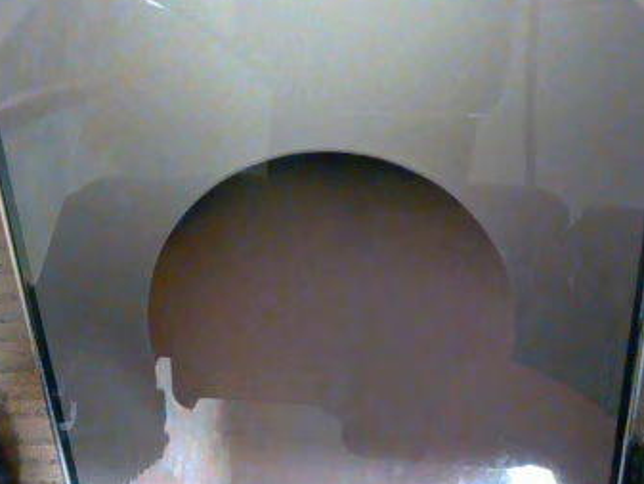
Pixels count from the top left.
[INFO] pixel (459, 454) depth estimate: 8.7 cm
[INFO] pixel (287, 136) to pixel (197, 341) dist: 3.0 cm
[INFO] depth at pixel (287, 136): 7.1 cm
